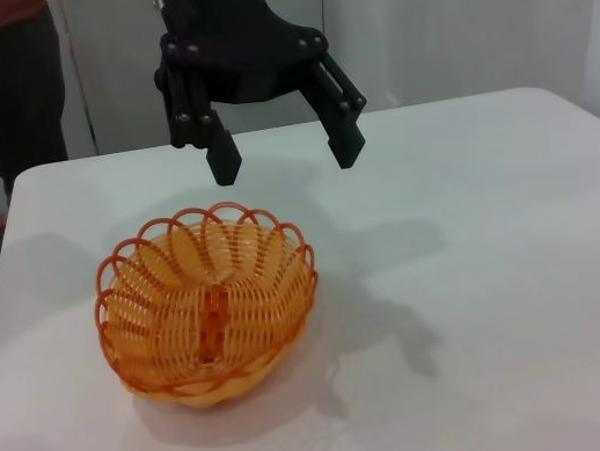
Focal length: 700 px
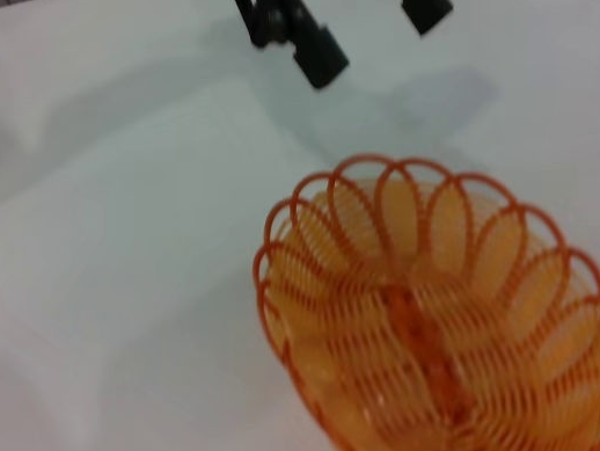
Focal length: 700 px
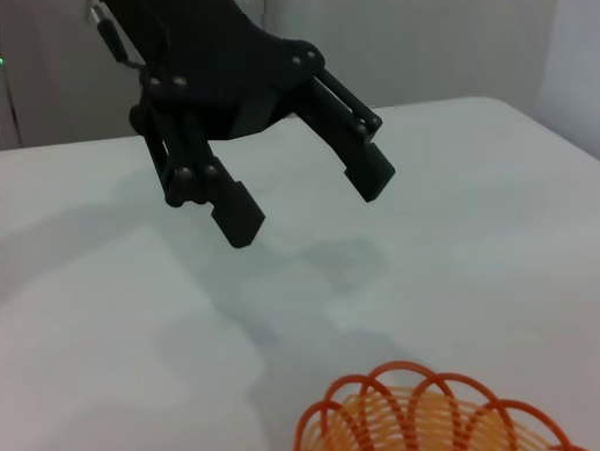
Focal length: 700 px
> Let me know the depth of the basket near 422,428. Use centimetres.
33.5
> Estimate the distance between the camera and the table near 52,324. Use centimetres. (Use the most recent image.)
45.1
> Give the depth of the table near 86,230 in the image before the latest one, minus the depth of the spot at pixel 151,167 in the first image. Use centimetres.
-28.9
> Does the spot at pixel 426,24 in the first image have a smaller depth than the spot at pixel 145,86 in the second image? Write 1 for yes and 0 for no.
0
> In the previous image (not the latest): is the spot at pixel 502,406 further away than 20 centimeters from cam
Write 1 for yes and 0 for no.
1
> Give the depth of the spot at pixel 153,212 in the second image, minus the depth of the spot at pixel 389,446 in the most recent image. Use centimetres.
10.4
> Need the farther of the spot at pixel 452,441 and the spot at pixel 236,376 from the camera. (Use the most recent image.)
spot at pixel 236,376
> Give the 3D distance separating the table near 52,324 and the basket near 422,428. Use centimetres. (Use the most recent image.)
24.8
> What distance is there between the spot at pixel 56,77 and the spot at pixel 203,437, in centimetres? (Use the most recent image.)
155.0
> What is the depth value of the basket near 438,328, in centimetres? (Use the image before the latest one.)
33.2
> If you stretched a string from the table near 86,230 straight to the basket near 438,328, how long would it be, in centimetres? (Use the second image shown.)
22.3
